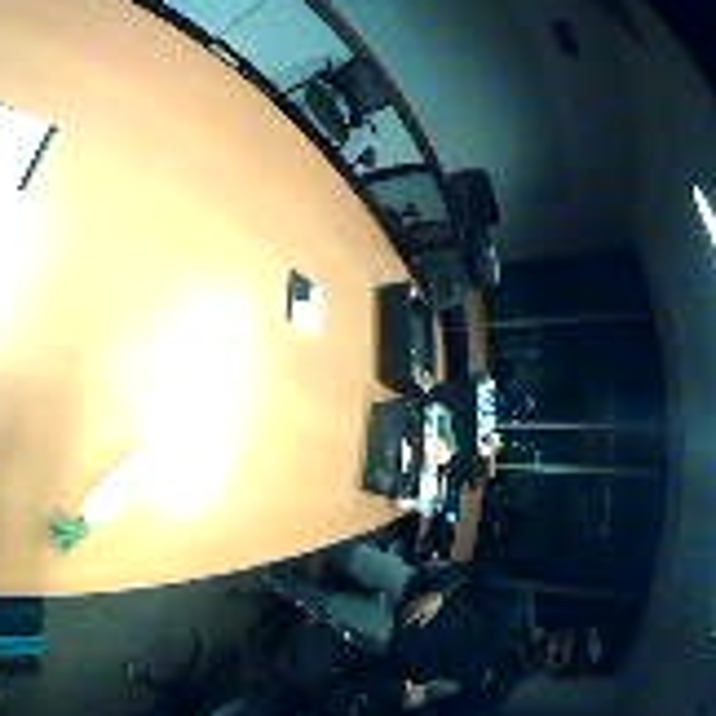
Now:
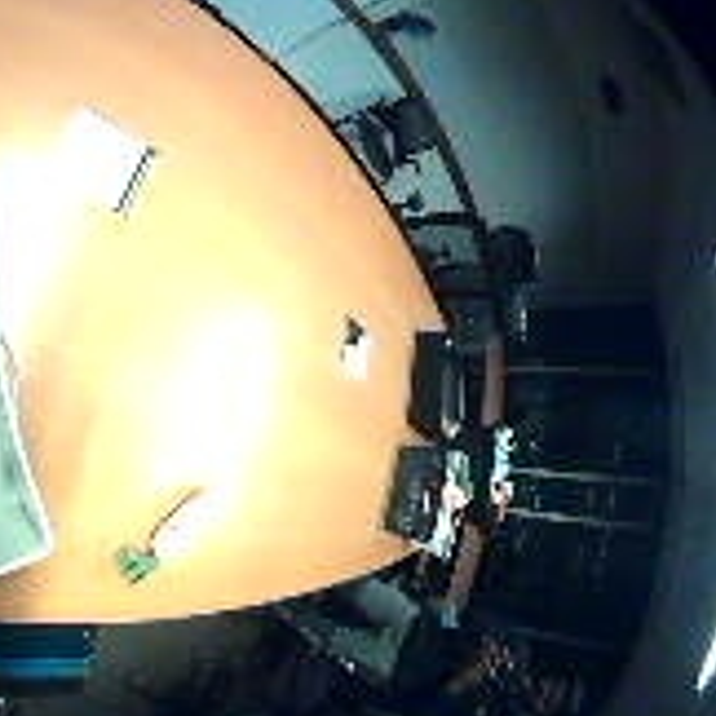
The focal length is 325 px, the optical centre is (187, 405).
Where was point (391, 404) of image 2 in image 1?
[355, 361]
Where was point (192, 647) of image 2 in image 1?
[192, 629]
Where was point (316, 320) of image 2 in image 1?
[258, 280]
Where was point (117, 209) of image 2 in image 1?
[21, 188]
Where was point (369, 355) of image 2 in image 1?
[323, 312]
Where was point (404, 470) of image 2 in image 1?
[378, 428]
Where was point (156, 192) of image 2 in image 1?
[65, 167]
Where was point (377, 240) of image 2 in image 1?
[323, 197]
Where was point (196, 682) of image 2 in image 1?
[199, 666]
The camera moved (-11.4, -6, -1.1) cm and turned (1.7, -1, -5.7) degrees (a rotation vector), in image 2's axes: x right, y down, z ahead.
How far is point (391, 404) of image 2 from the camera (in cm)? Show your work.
In image 1: (355, 361)
Lens distortion: too large to triangulate
Depth ≈ 101.2 cm
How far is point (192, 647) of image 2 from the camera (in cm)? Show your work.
In image 1: (192, 629)
Lens distortion: too large to triangulate
Depth ≈ 161.8 cm
